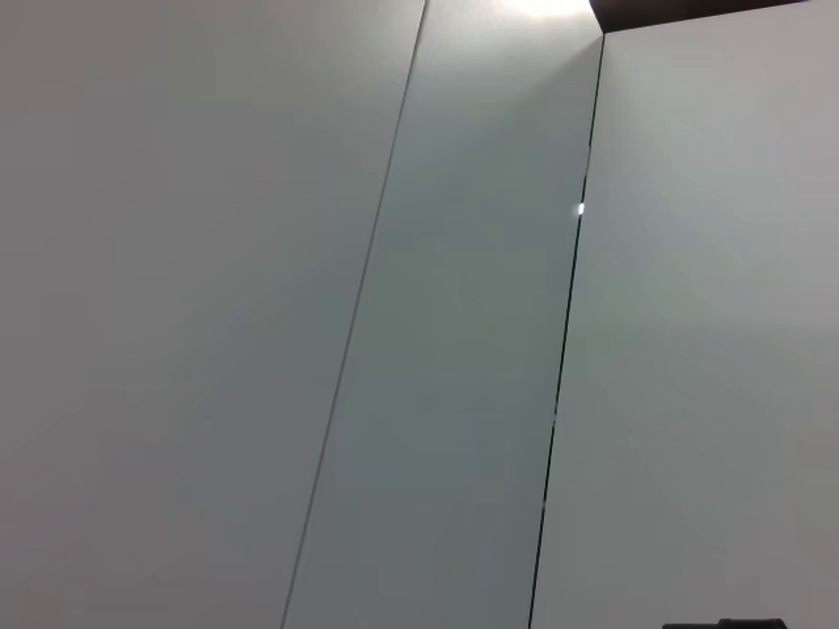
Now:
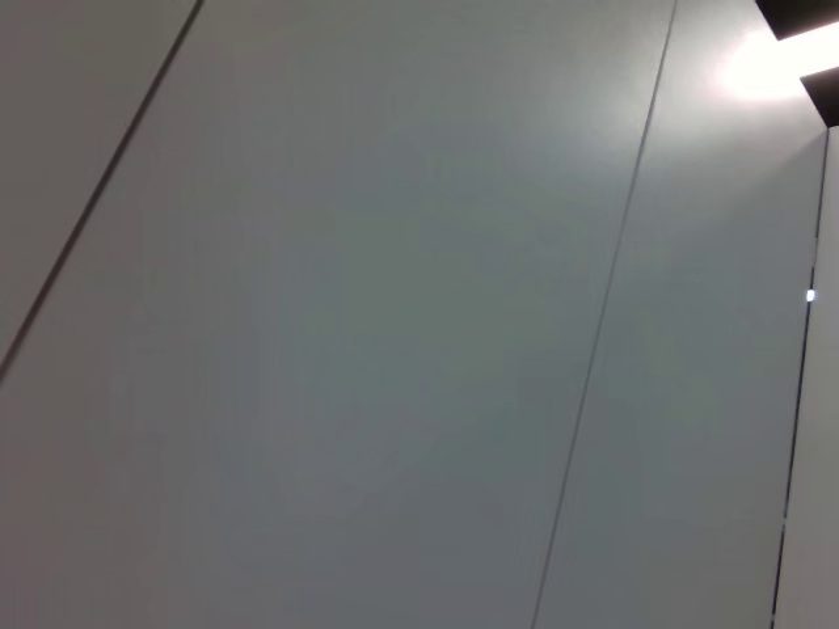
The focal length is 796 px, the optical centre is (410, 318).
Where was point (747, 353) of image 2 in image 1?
[523, 261]
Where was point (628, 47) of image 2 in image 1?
out of view
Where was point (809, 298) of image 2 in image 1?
[580, 211]
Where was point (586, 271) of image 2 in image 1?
[358, 171]
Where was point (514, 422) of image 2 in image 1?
[274, 342]
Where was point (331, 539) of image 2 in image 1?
[27, 499]
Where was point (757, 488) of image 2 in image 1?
[528, 395]
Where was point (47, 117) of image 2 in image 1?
out of view
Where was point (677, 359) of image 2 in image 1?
[454, 269]
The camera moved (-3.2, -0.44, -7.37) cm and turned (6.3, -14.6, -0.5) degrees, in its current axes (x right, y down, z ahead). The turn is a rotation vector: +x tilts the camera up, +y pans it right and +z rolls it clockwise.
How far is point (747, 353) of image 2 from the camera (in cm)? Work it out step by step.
In image 1: (523, 261)
Lens distortion: small
Corrected for the turn = (523, 261) rotated by (-6.3, 14.6, 0.5) degrees = (743, 350)
Disparity in x = 743 − 747 = -4 px, too small to triangulate
Estimated depth ≈ 87.0 cm
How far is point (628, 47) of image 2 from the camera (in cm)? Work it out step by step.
In image 1: out of view, so can't triangulate
Estimated depth ≈ 73.9 cm
